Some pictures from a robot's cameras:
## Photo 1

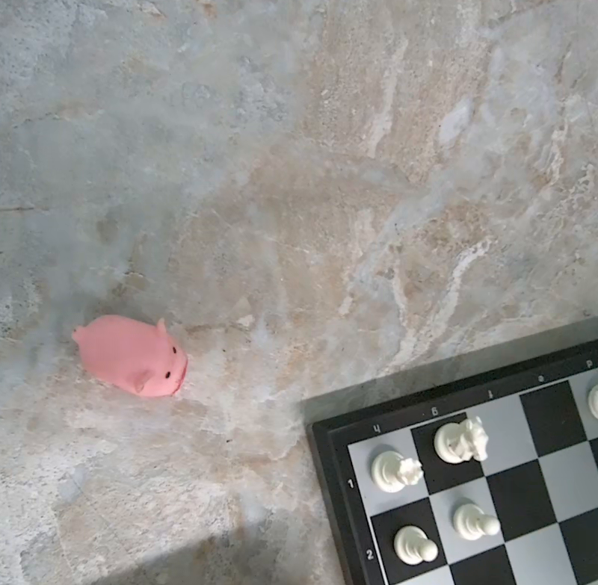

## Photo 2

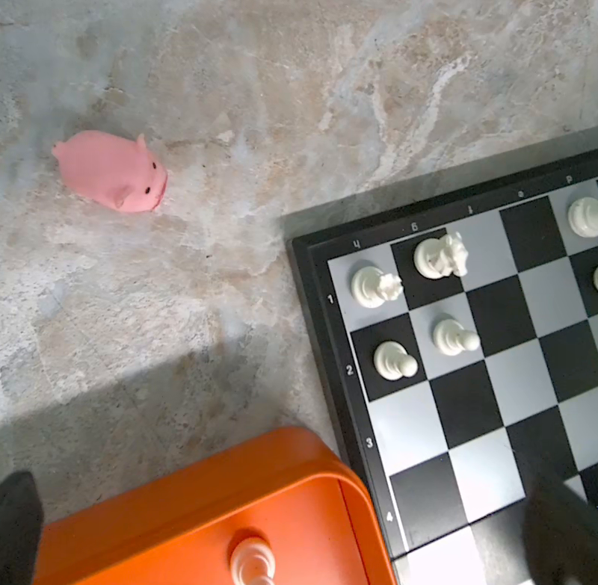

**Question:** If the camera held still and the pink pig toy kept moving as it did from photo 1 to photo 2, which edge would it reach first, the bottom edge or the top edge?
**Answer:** the top edge

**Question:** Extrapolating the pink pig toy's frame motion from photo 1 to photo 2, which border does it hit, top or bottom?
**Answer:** top

